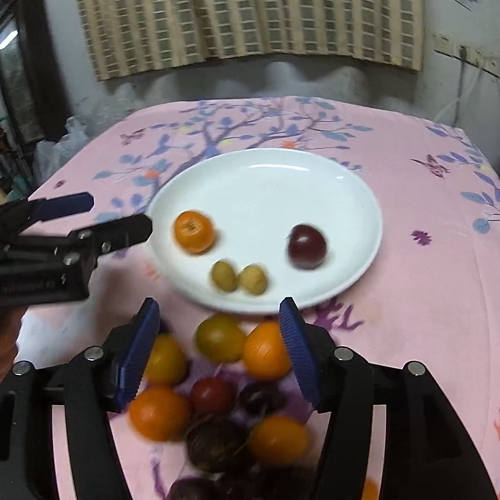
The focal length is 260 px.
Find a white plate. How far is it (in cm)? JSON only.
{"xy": [261, 186], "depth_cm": 34.1}
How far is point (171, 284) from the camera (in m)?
0.255
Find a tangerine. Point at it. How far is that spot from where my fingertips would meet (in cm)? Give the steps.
Where the fingertips would meet: at (222, 309), depth ≈ 12.9 cm
Tangerine: at (194, 231), depth ≈ 26.1 cm
Ahead = object depth − fingertip depth = 26.1 − 12.9 = 13.2 cm
Right of the fingertips ≈ -2.7 cm
Down from the fingertips ≈ -4.2 cm
Distance = √(ahead² + right² + down²) = √(13.2² + (-2.7)² + (-4.2)²) = 14.1 cm
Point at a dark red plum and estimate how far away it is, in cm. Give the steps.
Location: (307, 246)
Edges: (306, 224), (306, 269)
Size in pixels = 269 − 224 = 45 px
Physical size ≈ 4.1 cm
Depth = focal length × physical size ÷ size in pixels = 260 × 4.1 ÷ 45 = 23.7 cm
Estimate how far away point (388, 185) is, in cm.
30.7
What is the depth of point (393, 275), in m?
0.215
